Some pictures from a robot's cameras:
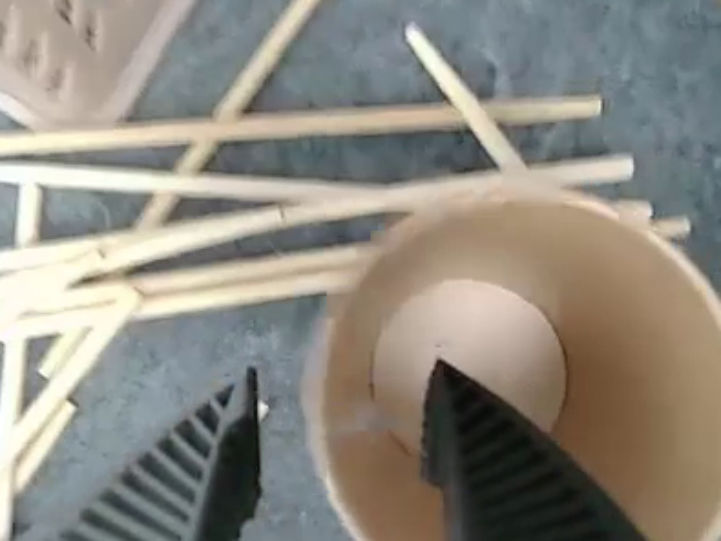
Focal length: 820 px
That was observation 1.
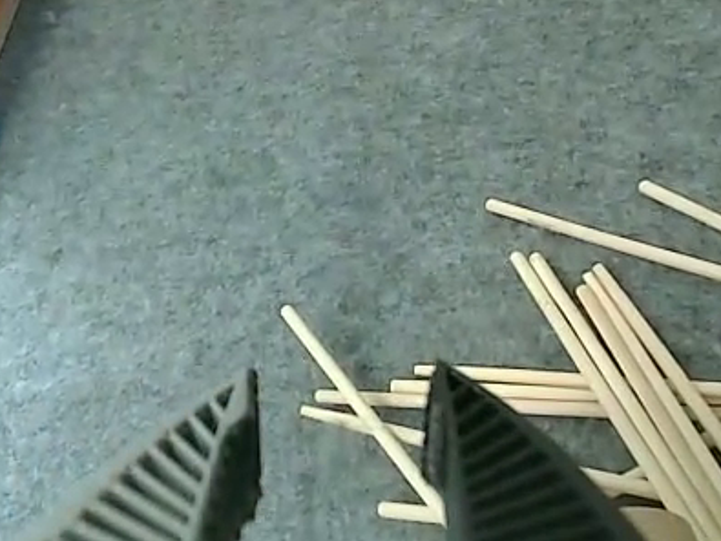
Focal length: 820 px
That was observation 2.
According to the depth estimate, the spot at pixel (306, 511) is 32 centimetres from the camera.
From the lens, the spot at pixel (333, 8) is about 47 centimetres away.
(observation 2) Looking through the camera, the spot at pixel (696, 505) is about 27 centimetres away.
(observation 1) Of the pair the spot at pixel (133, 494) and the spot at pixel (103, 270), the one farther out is the spot at pixel (103, 270).
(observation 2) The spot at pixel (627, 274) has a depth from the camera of 34 centimetres.
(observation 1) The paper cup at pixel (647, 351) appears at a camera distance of 17 centimetres.
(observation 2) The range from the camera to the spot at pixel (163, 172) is 43 centimetres.
